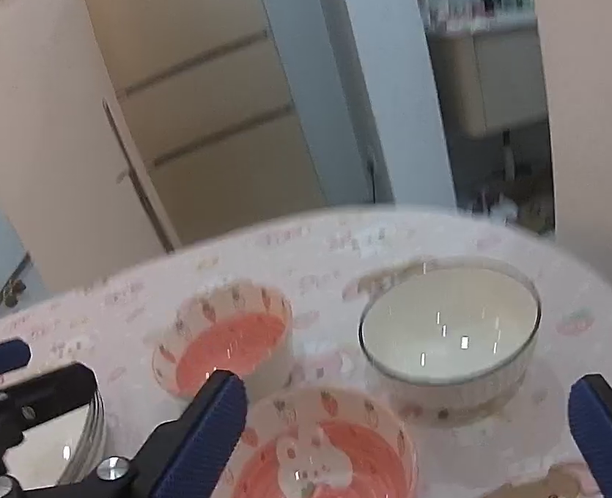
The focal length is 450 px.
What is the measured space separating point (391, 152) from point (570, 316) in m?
1.300

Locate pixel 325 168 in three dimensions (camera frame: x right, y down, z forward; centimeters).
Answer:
(8.2, -36.7, 203.6)

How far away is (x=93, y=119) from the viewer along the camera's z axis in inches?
67.91

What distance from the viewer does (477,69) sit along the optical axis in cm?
141.3

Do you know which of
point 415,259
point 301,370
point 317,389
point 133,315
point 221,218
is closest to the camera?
point 317,389

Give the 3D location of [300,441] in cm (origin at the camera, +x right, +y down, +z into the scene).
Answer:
(-0.7, 11.8, 26.1)

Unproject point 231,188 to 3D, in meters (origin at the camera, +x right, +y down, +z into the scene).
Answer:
(-0.246, -0.194, 1.442)

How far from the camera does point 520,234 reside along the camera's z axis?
1.419ft

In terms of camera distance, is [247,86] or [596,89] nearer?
[596,89]

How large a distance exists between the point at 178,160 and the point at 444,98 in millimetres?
1001

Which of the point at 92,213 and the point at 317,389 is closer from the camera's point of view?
the point at 317,389

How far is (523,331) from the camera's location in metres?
0.253

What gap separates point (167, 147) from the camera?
1.358m

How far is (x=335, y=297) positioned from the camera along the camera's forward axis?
0.446m

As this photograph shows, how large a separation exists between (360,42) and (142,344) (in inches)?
47.86

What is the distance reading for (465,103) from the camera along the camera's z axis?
1520 mm

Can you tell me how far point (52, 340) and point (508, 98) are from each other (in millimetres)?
1593

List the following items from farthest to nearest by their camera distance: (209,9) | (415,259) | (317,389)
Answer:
(209,9)
(415,259)
(317,389)

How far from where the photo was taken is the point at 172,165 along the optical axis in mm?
1383

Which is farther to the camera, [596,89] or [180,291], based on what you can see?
[180,291]

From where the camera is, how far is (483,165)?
2.078 metres

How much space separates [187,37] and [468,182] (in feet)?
4.956

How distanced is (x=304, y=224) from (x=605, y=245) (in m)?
0.399
